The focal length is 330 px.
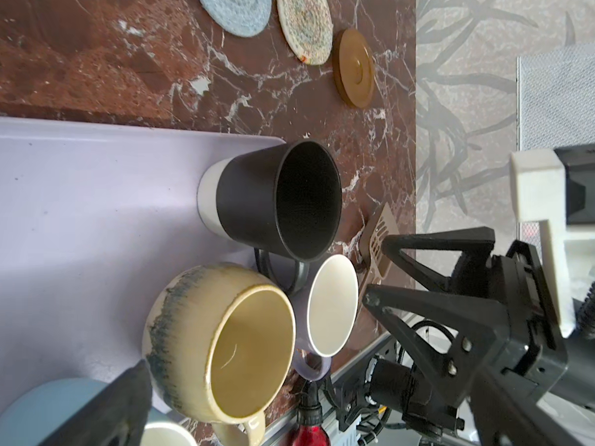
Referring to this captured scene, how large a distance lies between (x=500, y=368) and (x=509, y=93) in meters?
0.682

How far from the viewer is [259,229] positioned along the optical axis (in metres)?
0.240

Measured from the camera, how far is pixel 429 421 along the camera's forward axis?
47.7 centimetres

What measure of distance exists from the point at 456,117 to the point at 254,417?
2.386 ft

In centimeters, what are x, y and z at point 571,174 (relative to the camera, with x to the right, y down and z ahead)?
(12.6, -2.1, 14.6)

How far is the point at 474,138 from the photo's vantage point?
2.358 feet

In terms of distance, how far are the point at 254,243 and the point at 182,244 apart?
2.67 inches

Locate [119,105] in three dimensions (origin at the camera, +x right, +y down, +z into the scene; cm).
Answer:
(-13.0, -8.1, 24.3)

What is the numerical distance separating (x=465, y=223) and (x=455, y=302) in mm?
635

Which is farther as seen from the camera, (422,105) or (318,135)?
(422,105)

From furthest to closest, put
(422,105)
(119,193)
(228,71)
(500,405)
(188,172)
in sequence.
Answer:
(422,105)
(228,71)
(188,172)
(119,193)
(500,405)

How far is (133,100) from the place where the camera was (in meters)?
0.250

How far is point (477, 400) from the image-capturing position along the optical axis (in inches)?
3.66

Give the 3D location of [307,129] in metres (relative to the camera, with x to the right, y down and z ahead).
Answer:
(0.014, -0.113, 0.417)

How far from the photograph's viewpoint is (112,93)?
23.8 cm

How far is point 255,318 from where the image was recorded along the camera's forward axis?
10.74 inches

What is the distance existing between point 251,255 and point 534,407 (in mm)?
292

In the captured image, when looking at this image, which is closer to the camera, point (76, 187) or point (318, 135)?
point (76, 187)

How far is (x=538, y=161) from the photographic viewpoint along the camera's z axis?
0.157m

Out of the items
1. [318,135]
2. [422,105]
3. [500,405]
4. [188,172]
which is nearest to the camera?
[500,405]

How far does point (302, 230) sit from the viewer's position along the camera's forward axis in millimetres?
297

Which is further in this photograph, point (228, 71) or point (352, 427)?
point (352, 427)

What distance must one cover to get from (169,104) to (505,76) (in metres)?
0.707
